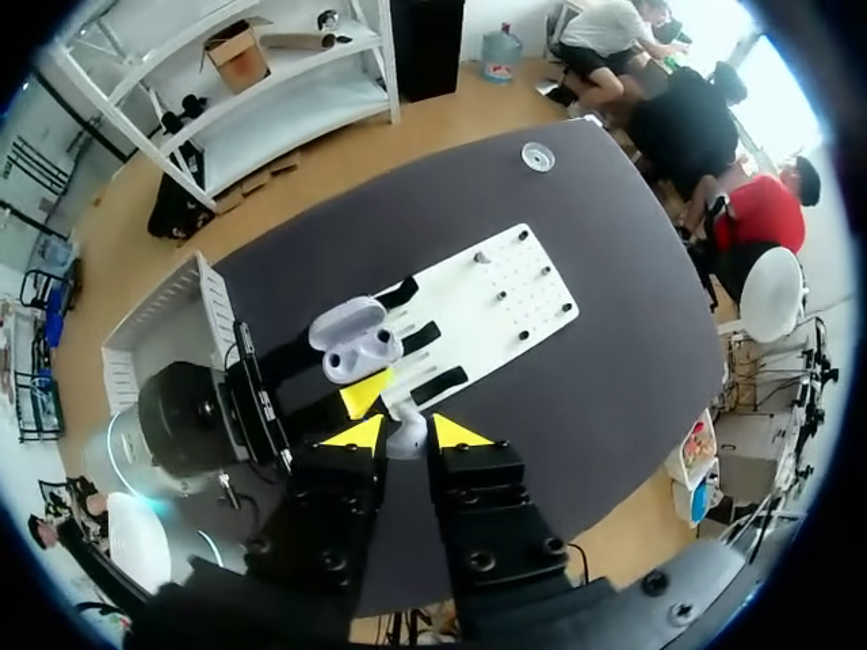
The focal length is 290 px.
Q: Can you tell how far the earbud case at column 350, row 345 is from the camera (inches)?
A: 6.6in
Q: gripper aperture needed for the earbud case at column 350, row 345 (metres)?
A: 0.042m
